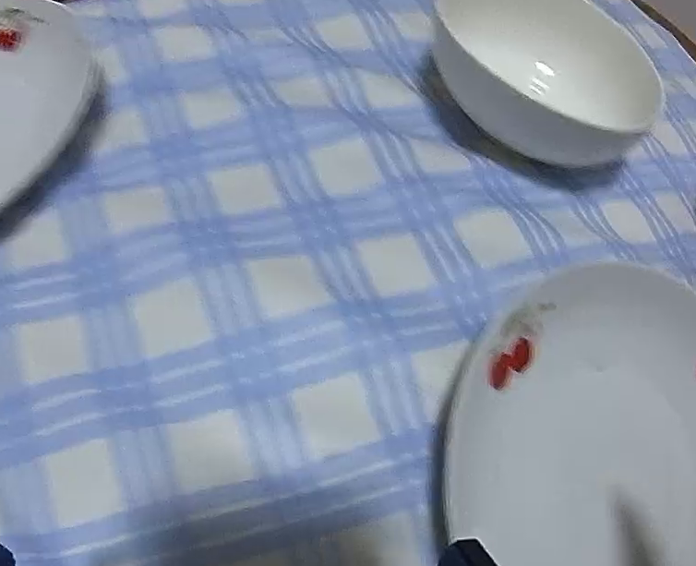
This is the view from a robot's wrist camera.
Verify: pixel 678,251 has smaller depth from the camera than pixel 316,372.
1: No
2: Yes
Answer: 1
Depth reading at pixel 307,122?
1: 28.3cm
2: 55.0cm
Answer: 1
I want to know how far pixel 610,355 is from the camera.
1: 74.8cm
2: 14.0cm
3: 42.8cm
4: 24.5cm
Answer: 4
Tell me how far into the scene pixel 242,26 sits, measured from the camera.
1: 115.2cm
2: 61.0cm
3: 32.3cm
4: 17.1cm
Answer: 3
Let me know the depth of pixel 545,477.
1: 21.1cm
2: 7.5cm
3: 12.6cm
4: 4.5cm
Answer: 1
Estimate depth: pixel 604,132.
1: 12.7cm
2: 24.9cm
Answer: 2
